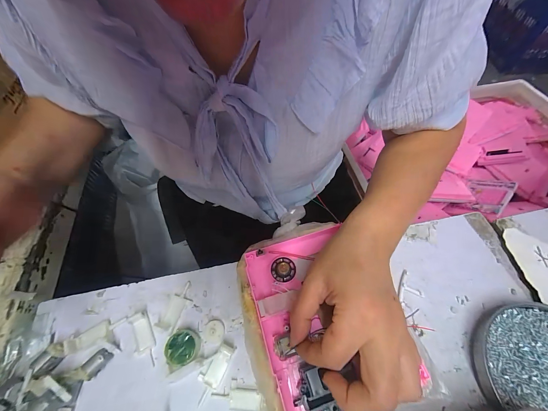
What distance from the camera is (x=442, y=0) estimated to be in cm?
17.0

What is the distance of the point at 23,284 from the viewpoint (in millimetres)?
289

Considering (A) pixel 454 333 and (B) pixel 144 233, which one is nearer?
(A) pixel 454 333

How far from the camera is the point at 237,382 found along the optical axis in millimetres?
240

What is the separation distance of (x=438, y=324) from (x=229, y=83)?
1.117 feet

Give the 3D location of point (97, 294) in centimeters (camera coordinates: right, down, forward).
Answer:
(-22.0, 11.1, 28.7)

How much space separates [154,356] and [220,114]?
0.269 m

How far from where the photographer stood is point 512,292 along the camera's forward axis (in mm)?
277

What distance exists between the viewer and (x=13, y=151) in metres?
0.237

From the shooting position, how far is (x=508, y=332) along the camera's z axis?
250mm

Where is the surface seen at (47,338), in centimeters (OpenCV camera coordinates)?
(-25.8, 15.1, 26.2)

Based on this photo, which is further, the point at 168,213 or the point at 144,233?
the point at 144,233

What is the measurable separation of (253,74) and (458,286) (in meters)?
0.336

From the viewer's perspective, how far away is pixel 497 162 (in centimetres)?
73.8

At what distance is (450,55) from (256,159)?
20.1cm

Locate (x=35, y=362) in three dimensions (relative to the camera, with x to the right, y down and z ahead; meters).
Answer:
(-0.246, 0.162, 0.238)

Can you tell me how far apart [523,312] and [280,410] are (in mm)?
280

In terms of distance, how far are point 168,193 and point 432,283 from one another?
1.421ft

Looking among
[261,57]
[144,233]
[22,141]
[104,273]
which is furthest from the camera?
[104,273]

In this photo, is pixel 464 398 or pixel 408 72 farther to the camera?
pixel 464 398

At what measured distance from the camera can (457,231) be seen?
0.325 metres

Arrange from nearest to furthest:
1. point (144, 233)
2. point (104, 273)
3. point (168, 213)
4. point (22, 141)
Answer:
point (22, 141) → point (168, 213) → point (144, 233) → point (104, 273)

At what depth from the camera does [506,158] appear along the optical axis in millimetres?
728
